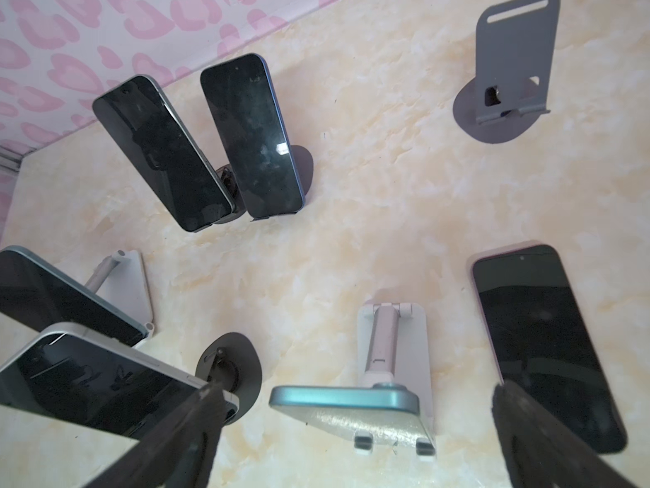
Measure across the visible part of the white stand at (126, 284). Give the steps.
Real span ≈ 9.9 cm
Opposite edges: (104, 259), (153, 315)
Apparent span = √((153 - 104)² + (315 - 259)²) = 74 px
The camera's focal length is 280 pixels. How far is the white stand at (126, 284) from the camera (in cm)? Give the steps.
Depth = focal length × real span / apparent span = 280 × 9.9 / 74 = 37.5 cm
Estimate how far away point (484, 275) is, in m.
0.246
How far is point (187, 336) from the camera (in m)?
0.334
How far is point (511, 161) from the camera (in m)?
0.277
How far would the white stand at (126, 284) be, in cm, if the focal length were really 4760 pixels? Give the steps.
Depth = focal length × real span / apparent span = 4760 × 9.9 / 74 = 636.8 cm
